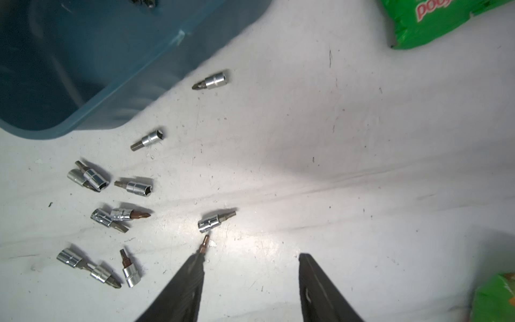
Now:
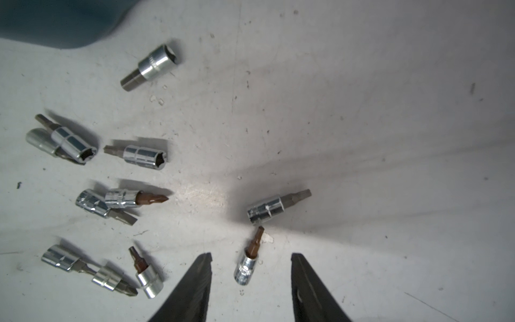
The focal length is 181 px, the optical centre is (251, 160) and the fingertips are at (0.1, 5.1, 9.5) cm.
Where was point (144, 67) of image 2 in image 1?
[144, 140]
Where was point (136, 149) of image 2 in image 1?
[134, 183]
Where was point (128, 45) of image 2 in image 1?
[137, 126]
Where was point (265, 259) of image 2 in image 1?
[211, 259]
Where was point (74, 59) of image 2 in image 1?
[105, 131]
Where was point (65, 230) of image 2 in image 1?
[76, 237]
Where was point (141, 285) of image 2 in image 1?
[125, 278]
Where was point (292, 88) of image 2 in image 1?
[224, 154]
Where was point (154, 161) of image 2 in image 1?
[144, 191]
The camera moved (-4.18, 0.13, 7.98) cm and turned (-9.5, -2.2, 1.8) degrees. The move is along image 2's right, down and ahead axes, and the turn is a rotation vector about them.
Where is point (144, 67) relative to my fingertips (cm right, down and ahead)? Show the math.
In image 1: (144, 140)
Lens distortion: small
Without the rotation = (144, 140) rotated by (9.5, 2.2, -1.8) degrees = (149, 113)
Disparity in y = 113 − 67 = 46 px
Pixels from centre = 113 − 160 = -47 px
Depth = (focal length × move down − pixels from centre × move ahead) ÷ disparity = (181 × 0.13 − (-47) × 7.98) ÷ 46 = (23.53 − (-375.06)) ÷ 46 = 398.59 ÷ 46 = 8.7 cm
Right of the camera ≈ -5.1 cm
Down from the camera ≈ -4.2 cm
From the fingertips = (right, down, depth) − fingertips = (-5.1, -4.2, 8.7) − (0.1, 5.1, 9.5) = (-5.2, -9.3, -0.8) cm
Is that point where the fingertips would close? no
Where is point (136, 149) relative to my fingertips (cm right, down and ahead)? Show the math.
In image 1: (134, 183)
Lens distortion: small
Without the rotation = (134, 183) rotated by (9.5, 2.2, -1.8) degrees = (145, 156)
Disparity in x = 145 − 136 = 9 px, too small to triangulate
Estimated depth ≈ 10.5 cm
Right of the camera = (x − centre x) × depth ÷ focal length = (136 − 251) × 10.5 ÷ 181 = -6.7 cm
Down from the camera = (y − centre y) × depth ÷ focal length = (149 − 160) × 10.5 ÷ 181 = -0.6 cm
From the fingertips = (right, down, depth) − fingertips = (-6.7, -0.6, 10.5) − (0.1, 5.1, 9.5) = (-6.8, -5.7, 1.0) cm
Is that point where the fingertips would close? no
